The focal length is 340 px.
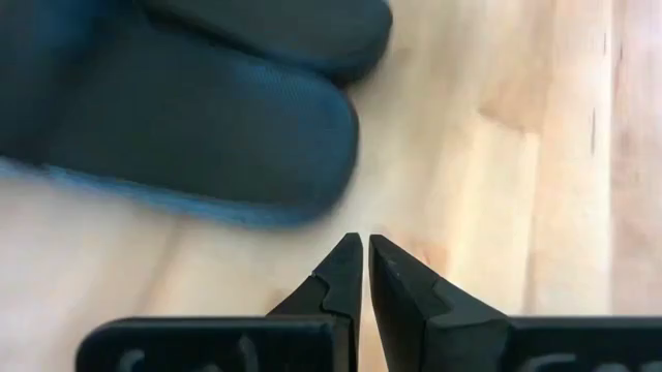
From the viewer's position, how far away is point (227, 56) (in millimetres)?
205

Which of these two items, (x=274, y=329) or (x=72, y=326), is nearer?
(x=274, y=329)

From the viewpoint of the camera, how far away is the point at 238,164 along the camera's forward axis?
18.2cm

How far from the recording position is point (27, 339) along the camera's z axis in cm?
15.0

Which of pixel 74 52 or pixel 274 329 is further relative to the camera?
pixel 74 52

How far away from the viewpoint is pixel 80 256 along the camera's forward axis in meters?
0.166

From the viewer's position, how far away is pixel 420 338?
0.060 metres

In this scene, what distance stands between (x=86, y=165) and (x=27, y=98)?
2.22 inches

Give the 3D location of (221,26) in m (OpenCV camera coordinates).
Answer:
(-0.068, -0.100, 0.202)

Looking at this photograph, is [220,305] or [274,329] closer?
[274,329]

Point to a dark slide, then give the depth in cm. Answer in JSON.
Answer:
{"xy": [207, 114], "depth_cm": 19.1}

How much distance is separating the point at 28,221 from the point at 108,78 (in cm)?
9.0

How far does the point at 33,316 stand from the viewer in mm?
154

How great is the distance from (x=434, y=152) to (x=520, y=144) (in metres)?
0.059

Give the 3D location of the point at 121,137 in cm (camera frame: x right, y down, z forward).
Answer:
(-11.7, -2.9, 18.3)

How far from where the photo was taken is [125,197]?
0.181 m

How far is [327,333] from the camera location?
0.112 feet

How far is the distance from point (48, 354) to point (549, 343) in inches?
7.75
